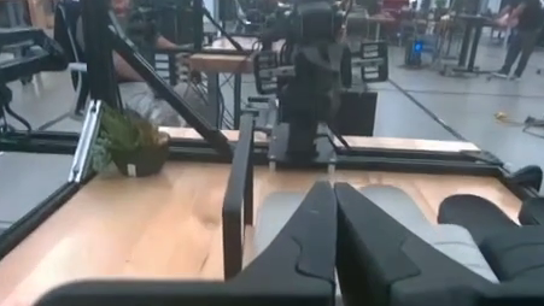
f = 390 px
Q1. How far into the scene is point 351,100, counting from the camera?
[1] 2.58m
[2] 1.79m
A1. 1

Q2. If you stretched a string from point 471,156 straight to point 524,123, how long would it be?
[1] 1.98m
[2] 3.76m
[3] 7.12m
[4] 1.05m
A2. 2

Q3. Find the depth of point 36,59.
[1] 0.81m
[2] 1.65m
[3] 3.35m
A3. 1

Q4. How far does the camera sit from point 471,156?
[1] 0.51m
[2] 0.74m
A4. 2

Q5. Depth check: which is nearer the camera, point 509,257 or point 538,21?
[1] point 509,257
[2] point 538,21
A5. 1

